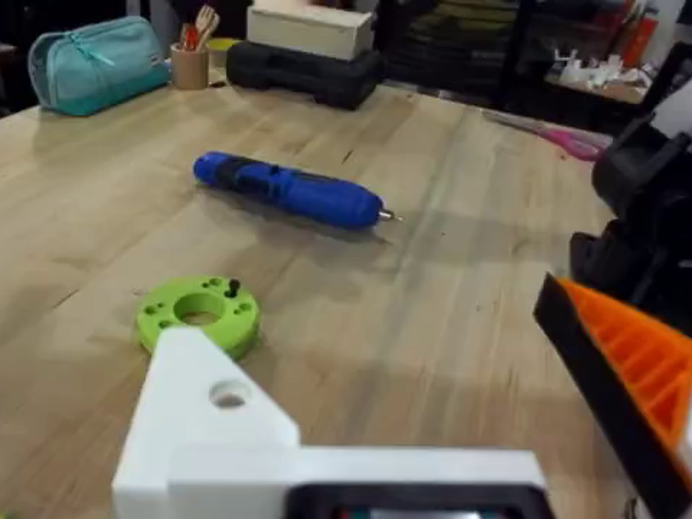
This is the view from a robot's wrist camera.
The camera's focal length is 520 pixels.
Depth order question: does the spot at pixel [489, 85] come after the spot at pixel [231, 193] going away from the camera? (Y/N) Y
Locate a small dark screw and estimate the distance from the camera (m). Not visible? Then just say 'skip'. [232, 289], 0.396m
